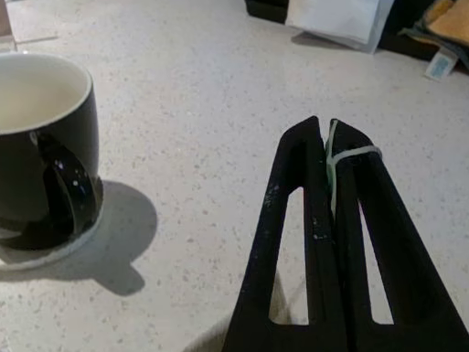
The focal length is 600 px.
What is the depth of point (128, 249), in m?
0.368
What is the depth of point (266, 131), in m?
0.478
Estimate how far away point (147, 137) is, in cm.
46.2
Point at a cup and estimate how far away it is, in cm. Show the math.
Location: (5, 107)
Edge pixels: (1, 54), (22, 248)
Span in the image = sqrt((22 - 1)^2 + (248 - 54)^2) = 195 px
Actual span ≈ 11.7 cm
Depth = focal length * actual span / span in the image = 600 * 11.7 / 195 = 36.0 cm
